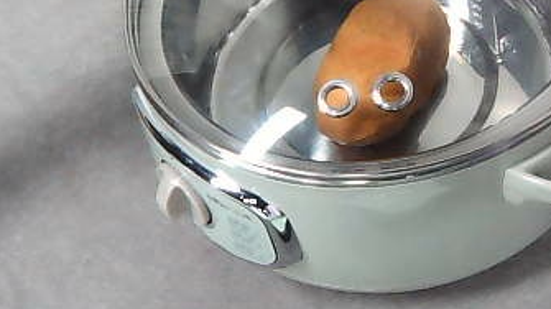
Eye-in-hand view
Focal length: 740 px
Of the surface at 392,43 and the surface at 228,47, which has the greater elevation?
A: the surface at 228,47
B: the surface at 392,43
B
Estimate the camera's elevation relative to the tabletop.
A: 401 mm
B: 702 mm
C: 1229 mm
A
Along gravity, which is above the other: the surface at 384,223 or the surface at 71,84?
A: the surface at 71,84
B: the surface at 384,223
B
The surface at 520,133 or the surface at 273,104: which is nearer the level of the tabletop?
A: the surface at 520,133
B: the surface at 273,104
B
